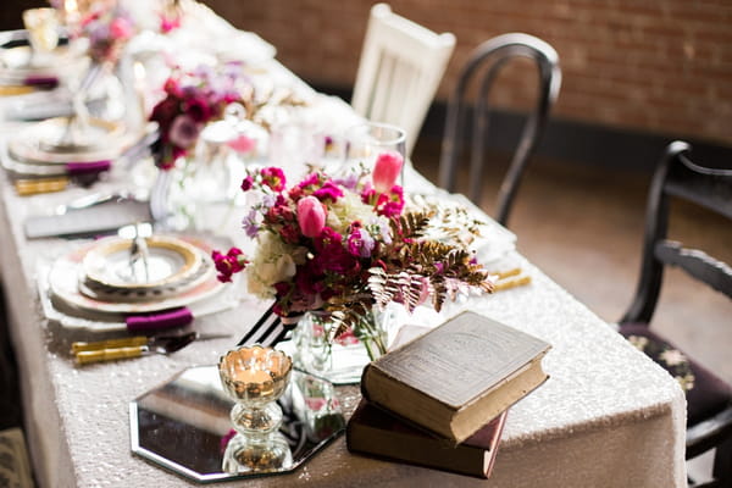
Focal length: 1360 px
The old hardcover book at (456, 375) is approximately 0.14 metres in width.
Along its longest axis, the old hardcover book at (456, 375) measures 0.22 metres.
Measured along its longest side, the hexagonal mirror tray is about 0.26 metres.
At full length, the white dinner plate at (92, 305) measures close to 0.24 metres.
